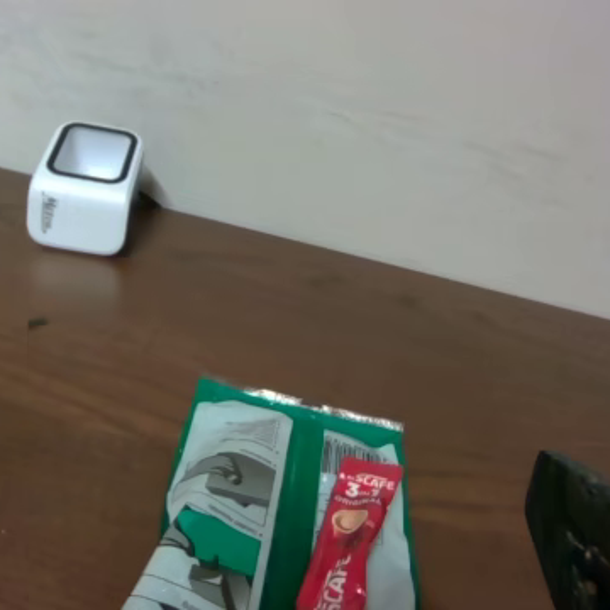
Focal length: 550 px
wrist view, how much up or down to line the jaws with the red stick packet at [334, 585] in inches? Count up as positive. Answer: -5.3
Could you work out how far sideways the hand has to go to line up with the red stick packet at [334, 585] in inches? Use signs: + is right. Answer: 1.5
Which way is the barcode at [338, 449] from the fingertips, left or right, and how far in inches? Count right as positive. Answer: 2.2
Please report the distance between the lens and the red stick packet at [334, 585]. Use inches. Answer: 9.1
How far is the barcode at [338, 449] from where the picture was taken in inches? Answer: 12.7
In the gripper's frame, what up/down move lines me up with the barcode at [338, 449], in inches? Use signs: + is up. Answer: -5.6
